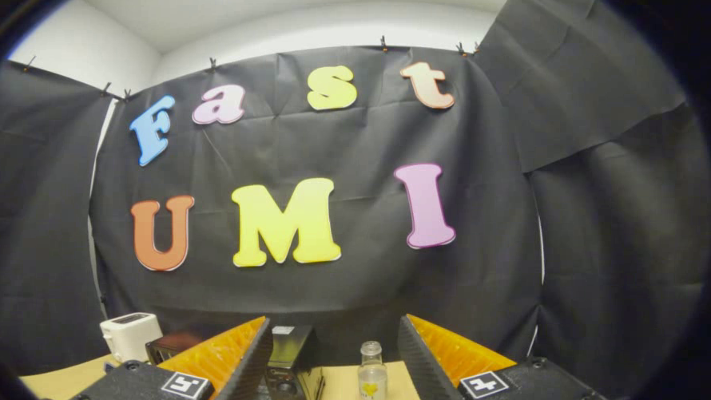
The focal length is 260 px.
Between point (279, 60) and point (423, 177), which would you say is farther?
point (279, 60)

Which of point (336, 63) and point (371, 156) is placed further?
point (336, 63)

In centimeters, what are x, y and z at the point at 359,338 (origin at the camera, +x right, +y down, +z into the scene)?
(2.4, 50.0, 70.8)

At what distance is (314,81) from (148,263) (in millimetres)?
1062

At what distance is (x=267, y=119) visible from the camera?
0.907 meters

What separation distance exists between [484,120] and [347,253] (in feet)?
2.562

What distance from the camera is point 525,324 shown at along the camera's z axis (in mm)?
676

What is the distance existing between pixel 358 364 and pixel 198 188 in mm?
899

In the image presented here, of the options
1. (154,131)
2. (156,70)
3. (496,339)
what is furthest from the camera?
(156,70)

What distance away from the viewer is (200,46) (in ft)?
4.870

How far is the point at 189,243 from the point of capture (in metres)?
0.756

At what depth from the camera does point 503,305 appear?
0.709 meters

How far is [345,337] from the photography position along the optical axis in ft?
2.324

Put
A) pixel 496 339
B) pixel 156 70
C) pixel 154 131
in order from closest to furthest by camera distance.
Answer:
pixel 496 339 → pixel 154 131 → pixel 156 70

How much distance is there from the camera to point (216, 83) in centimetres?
92.9

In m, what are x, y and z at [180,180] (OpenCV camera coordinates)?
(-0.660, -0.102, 0.807)

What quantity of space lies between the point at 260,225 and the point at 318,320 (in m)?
0.403

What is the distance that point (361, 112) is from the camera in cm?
91.7

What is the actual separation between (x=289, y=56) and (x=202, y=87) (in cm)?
43.4

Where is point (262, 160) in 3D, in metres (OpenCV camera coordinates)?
(-0.328, -0.167, 0.864)

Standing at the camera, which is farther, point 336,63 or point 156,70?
point 156,70

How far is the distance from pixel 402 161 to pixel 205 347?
847 millimetres

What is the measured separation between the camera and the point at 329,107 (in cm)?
92.2
